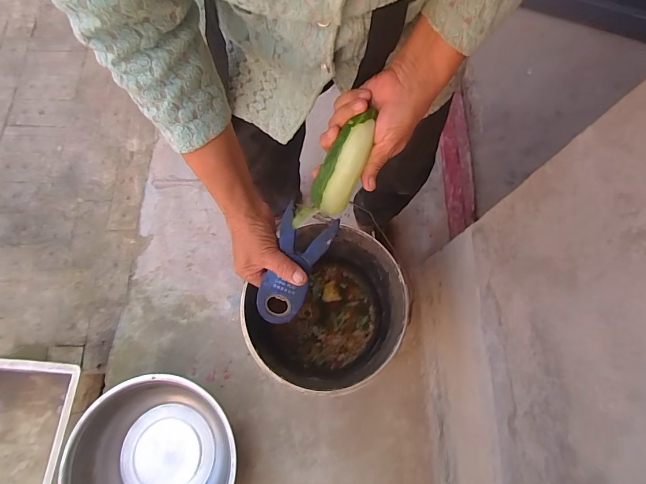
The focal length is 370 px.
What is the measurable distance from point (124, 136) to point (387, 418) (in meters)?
1.225

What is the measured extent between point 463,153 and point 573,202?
71.2 centimetres

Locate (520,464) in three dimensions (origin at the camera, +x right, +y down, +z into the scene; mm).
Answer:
(271, 306, 517)

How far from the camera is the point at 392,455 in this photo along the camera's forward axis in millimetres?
883

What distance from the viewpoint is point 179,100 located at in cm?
34.2

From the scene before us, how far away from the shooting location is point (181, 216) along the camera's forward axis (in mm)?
1143

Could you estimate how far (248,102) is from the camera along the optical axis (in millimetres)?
556

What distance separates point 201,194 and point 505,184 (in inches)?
34.64

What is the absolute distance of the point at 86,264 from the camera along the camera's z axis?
3.681 ft

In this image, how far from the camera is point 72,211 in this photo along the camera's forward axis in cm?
120.6

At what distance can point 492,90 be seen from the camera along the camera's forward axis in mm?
1138

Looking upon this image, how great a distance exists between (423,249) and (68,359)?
110.5 cm

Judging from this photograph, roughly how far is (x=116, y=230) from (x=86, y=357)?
0.404m

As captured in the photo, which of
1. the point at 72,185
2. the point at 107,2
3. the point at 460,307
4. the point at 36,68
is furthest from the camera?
the point at 36,68

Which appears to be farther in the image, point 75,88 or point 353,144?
point 75,88

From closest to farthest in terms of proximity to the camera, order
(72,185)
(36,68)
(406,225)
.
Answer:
(406,225)
(72,185)
(36,68)

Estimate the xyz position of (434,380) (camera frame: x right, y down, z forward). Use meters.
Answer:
(0.263, 0.328, 0.882)

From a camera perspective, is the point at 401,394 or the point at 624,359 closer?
the point at 624,359

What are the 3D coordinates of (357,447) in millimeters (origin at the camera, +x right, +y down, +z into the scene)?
(83, 495, 891)

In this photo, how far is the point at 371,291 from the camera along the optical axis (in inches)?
34.96

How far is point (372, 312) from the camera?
0.948m

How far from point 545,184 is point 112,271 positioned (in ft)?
3.875

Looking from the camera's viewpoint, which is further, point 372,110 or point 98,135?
point 98,135
